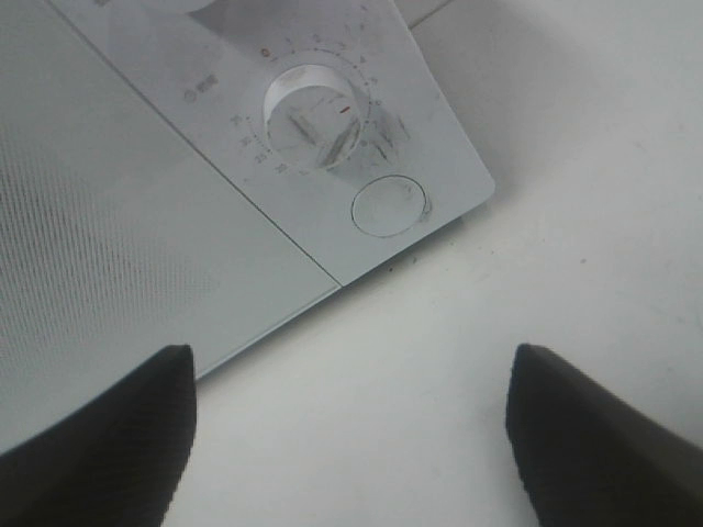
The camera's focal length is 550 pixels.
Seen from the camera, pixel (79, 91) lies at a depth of 20 cm.
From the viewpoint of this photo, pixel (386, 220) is 26 cm away.
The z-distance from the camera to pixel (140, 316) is 27 cm.
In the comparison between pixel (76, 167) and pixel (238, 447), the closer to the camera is pixel (76, 167).
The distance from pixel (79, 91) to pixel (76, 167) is 3 cm.
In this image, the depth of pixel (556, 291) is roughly 23 cm.
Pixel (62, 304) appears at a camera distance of 26 cm.
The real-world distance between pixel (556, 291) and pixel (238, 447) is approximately 18 cm.
